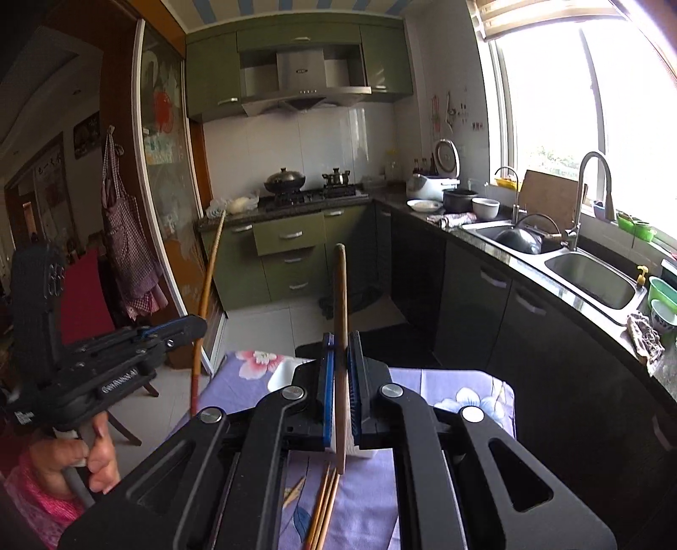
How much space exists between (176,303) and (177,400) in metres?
0.624

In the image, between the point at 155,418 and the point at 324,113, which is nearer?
the point at 155,418

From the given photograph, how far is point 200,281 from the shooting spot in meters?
1.627

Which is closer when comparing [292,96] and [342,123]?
[292,96]

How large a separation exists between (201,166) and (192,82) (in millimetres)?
739

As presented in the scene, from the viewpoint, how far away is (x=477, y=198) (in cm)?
120.6

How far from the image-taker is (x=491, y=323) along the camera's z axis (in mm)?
833

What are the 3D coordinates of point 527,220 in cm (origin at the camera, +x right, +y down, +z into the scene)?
(93.0, -28.8, 100.0)

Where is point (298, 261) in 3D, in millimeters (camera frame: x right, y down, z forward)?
(-285, -130, 1909)

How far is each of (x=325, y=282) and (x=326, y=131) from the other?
1.327m

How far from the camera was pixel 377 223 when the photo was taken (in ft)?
6.126

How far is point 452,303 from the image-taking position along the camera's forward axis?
1098mm

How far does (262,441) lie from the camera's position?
0.061m

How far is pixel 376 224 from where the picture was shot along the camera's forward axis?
189.5 centimetres

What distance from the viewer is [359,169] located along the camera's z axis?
225.2 cm

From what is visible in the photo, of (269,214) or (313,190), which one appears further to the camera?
(313,190)

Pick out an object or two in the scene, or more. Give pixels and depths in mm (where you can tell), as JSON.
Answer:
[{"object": "chair", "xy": [85, 304]}, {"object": "white container", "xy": [282, 375], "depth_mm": 521}]

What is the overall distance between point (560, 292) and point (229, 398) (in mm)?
860
